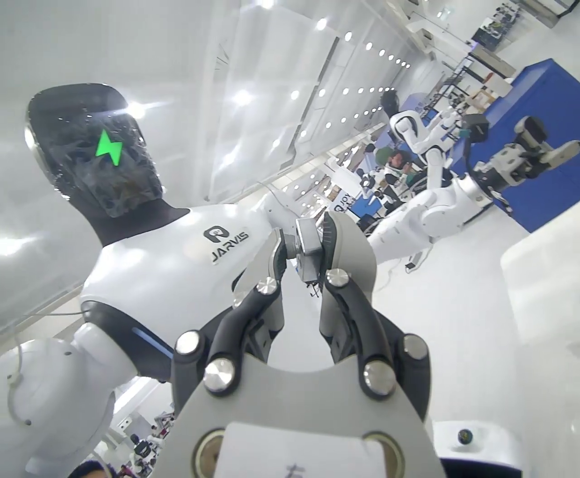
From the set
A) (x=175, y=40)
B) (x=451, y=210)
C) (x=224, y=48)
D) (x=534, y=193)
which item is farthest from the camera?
(x=224, y=48)

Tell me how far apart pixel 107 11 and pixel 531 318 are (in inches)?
169.88

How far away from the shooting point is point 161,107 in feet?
11.129

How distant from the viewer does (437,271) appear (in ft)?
6.711

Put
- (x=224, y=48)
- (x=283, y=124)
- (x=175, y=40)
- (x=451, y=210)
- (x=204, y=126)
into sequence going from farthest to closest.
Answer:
(x=283, y=124) > (x=204, y=126) > (x=224, y=48) > (x=175, y=40) > (x=451, y=210)

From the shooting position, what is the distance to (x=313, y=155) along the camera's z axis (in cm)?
779.7

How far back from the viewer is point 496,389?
93.5cm

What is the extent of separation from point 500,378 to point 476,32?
709.4cm

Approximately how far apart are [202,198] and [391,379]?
5802 millimetres

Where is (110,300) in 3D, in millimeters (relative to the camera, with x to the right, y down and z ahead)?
(-232, 87, 251)

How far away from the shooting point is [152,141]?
363.5 centimetres

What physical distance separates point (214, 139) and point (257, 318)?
200.81 inches

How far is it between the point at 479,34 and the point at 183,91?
254.14 inches

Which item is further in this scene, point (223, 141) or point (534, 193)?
point (223, 141)

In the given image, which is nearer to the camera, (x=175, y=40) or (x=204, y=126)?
(x=175, y=40)

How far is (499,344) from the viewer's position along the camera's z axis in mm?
1090

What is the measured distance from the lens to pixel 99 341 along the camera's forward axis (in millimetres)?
241

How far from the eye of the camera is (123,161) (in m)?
0.331

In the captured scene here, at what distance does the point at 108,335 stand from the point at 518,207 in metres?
1.707

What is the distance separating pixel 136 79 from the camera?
9.529 ft

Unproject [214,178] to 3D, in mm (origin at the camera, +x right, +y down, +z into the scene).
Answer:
(-2025, -1256, 5229)

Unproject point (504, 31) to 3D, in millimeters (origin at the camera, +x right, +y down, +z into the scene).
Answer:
(4256, -4131, 4046)
